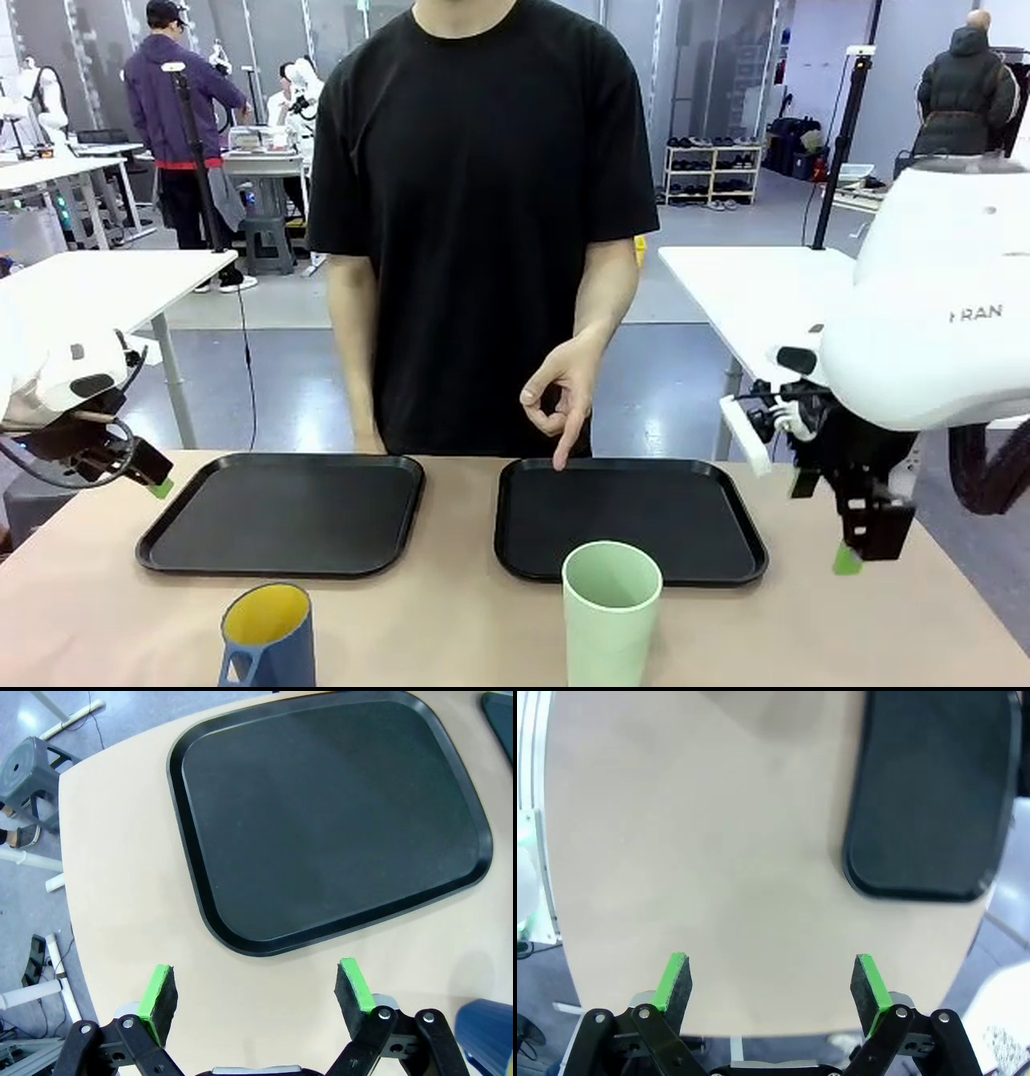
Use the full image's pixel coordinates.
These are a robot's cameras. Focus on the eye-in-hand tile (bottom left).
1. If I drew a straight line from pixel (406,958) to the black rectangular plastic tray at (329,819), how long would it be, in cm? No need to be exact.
16 centimeters.
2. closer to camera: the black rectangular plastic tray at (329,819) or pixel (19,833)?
The black rectangular plastic tray at (329,819).
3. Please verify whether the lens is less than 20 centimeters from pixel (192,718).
Nope.
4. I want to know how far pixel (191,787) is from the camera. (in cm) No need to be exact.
29 centimeters.
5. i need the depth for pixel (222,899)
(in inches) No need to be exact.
11 inches.
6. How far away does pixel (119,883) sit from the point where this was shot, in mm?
294 millimeters.
